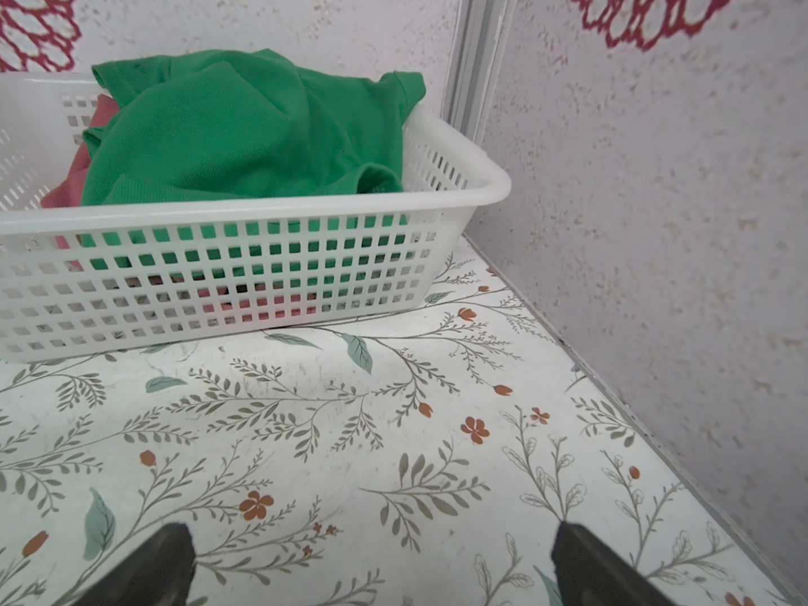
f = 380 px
Q: If air were blown at the fabric at <230, 123> from the photo's middle outward, which way would the fabric at <230, 123> be pushed, left or right?
A: left
Q: Swinging the camera left or right: which one points it more away from the fabric at <230, 123>?
A: right
